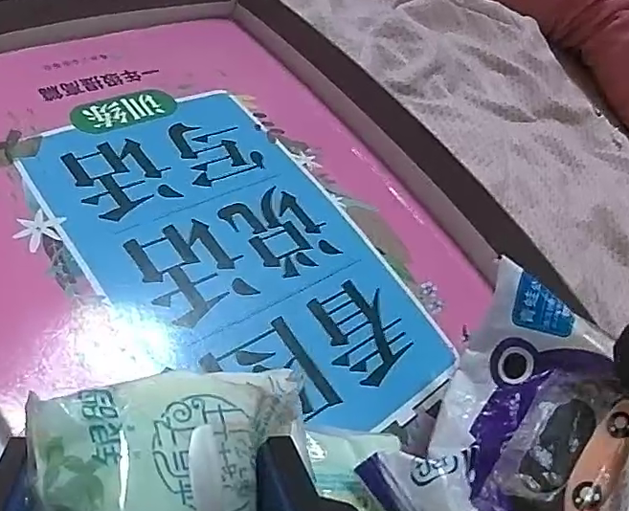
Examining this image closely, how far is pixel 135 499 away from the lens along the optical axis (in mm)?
100

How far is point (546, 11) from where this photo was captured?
20.44 inches

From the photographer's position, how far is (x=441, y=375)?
0.221 metres

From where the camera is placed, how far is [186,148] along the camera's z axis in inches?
9.46

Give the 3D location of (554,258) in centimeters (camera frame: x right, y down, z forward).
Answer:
(12.7, 0.0, 28.9)

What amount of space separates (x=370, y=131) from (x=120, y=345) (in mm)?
172

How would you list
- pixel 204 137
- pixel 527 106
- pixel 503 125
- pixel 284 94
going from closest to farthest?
pixel 204 137 < pixel 284 94 < pixel 503 125 < pixel 527 106

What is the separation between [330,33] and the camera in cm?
33.3

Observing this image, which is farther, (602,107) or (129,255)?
(602,107)

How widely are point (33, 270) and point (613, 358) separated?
0.594ft

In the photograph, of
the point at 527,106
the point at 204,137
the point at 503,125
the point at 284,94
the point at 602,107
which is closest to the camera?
the point at 204,137

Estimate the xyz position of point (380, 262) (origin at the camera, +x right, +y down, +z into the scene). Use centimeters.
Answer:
(2.8, 0.3, 24.4)

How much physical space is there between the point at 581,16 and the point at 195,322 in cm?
49.6

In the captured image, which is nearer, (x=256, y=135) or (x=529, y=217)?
(x=256, y=135)

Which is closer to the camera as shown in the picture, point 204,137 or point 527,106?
point 204,137

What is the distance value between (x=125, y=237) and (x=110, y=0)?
0.143 metres

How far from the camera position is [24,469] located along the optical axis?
9.3 centimetres

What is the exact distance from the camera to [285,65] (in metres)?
0.311

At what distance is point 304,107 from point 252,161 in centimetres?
5.9

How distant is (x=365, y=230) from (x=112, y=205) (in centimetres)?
10.7

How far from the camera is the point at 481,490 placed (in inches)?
5.58

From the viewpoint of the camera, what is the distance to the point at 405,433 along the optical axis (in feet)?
0.649

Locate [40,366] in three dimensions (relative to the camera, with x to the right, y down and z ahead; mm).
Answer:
(-80, 33, 159)
